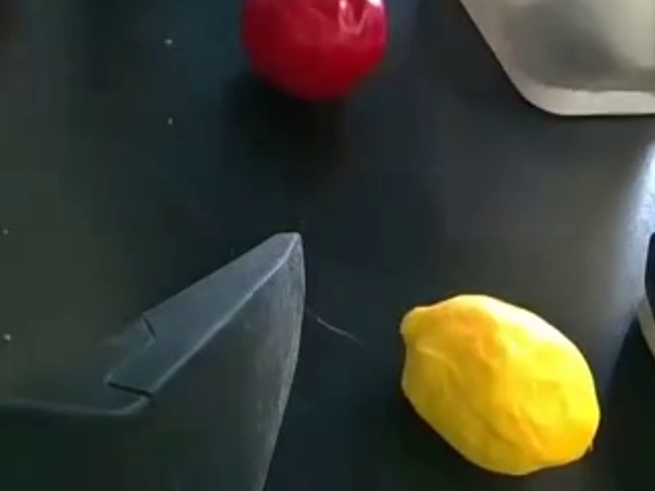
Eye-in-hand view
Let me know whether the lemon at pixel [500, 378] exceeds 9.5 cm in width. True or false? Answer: false
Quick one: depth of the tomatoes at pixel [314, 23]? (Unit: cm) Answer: 28.0 cm
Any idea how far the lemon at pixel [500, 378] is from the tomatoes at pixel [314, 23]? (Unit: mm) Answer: 164 mm
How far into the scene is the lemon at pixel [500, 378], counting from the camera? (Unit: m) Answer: 0.198 m
